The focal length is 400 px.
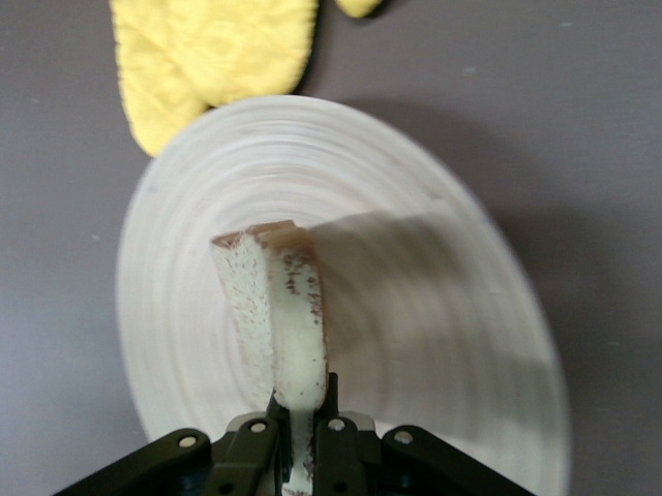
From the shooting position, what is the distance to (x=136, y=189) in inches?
13.88

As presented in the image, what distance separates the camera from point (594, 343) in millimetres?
170

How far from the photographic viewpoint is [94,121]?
377 mm

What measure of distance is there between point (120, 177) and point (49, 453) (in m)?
0.447

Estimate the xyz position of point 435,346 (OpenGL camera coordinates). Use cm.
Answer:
(5.4, -5.1, -21.0)

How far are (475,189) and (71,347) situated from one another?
1.616 ft

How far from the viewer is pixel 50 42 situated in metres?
0.405

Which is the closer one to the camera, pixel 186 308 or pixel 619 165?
pixel 619 165

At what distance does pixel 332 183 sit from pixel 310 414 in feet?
0.375

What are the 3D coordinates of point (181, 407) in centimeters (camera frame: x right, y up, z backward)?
(-11.4, -11.9, -29.9)

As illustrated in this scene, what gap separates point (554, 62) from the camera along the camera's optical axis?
6.48 inches

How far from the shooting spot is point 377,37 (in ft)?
0.680

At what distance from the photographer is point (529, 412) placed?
179 mm

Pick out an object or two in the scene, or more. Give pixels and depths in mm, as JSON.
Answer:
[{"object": "plate", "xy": [434, 340], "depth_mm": 210}, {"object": "toast", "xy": [277, 310], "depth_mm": 118}]

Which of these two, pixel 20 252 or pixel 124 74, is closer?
pixel 124 74

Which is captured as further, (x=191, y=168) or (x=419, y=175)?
(x=191, y=168)

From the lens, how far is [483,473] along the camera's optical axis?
94 millimetres

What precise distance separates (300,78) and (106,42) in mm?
229
